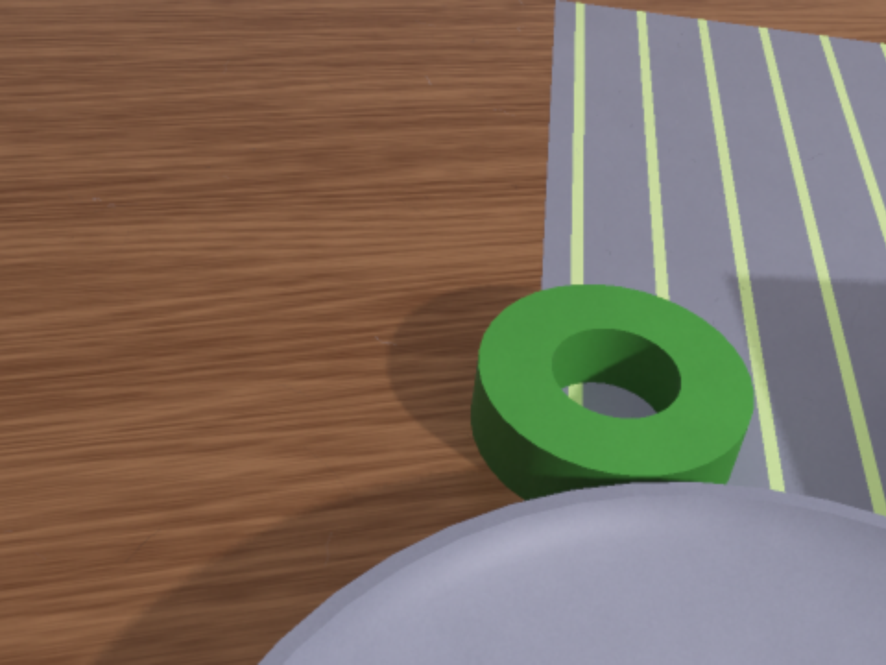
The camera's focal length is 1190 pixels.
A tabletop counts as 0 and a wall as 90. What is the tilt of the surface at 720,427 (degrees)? 0
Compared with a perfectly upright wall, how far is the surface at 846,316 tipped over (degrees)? 90
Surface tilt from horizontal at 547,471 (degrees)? 90
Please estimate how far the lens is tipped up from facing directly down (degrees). 49
